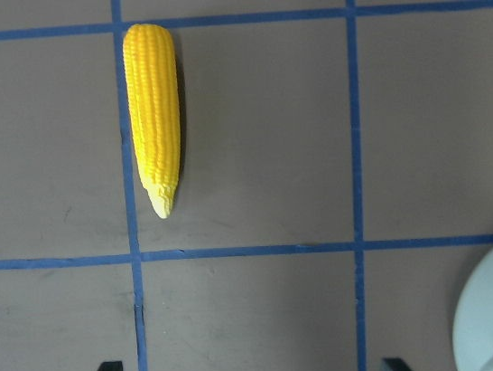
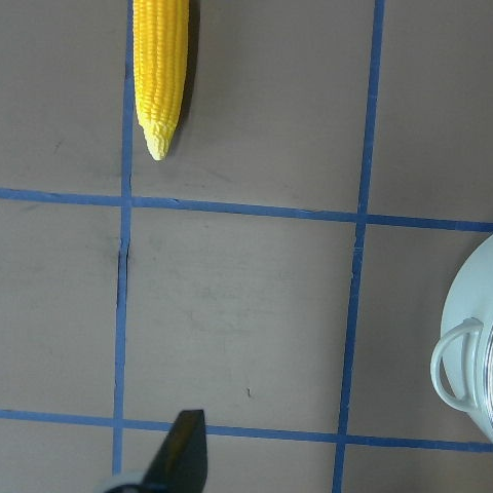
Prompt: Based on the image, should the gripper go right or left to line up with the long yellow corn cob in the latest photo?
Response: Left

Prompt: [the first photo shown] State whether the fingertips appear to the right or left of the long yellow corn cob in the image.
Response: Right

